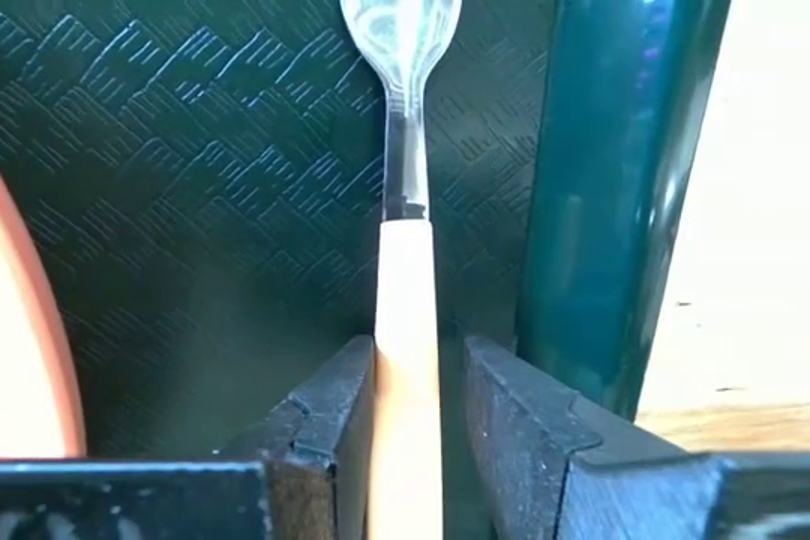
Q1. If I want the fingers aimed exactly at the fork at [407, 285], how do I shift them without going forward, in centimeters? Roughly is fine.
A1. left 0; up 2

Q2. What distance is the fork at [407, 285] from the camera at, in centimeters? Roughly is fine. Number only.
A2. 10

